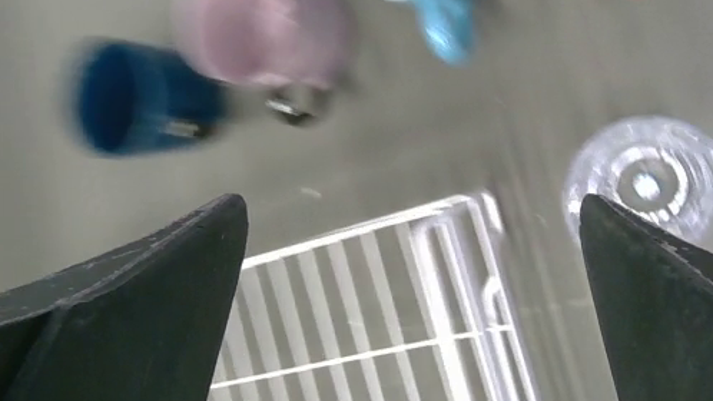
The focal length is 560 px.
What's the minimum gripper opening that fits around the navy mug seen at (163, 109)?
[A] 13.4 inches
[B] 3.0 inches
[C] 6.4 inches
B
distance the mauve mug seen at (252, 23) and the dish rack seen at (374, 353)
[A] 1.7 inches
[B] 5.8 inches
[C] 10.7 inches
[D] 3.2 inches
C
